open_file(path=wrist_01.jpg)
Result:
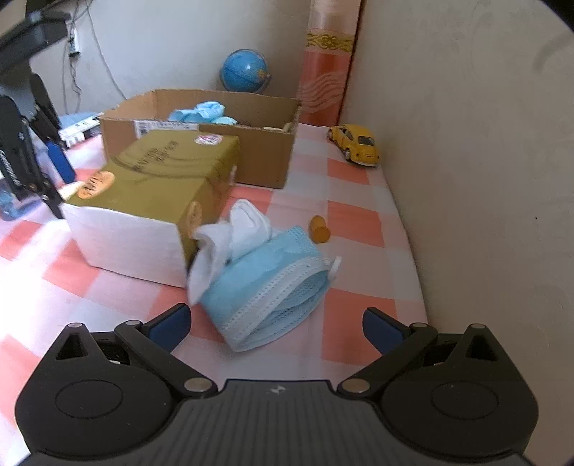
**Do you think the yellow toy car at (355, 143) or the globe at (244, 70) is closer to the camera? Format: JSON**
{"result": "yellow toy car"}

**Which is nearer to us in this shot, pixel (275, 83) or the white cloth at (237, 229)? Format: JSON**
{"result": "white cloth at (237, 229)"}

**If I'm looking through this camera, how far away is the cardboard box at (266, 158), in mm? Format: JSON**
{"result_mm": 249}

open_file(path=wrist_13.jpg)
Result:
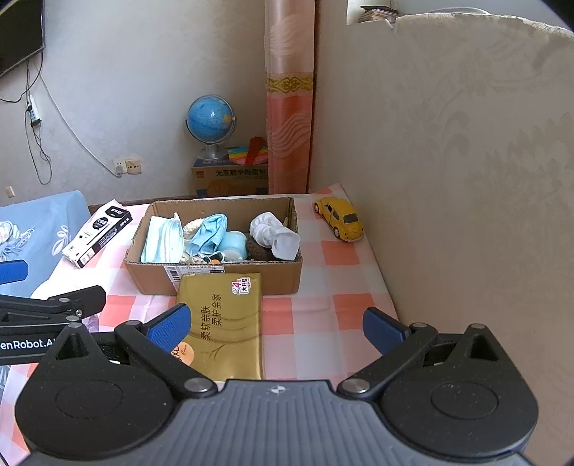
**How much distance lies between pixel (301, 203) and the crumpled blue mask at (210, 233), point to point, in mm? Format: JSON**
{"result_mm": 217}

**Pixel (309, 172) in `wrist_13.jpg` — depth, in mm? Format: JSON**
{"result_mm": 958}

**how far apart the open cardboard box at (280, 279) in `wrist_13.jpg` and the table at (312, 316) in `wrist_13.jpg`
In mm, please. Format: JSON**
{"result_mm": 63}

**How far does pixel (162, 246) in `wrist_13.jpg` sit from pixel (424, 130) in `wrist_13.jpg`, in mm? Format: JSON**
{"result_mm": 354}

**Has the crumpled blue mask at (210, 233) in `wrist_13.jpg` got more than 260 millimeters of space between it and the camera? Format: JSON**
{"result": true}

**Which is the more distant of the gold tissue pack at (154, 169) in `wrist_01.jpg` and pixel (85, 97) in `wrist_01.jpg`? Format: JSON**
{"result": "pixel (85, 97) in `wrist_01.jpg`"}

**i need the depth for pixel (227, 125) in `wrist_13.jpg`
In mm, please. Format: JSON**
{"result_mm": 1019}

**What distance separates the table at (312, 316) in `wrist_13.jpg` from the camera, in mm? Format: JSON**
{"result_mm": 329}

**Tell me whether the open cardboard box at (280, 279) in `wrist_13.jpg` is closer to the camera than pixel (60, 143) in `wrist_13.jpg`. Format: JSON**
{"result": true}

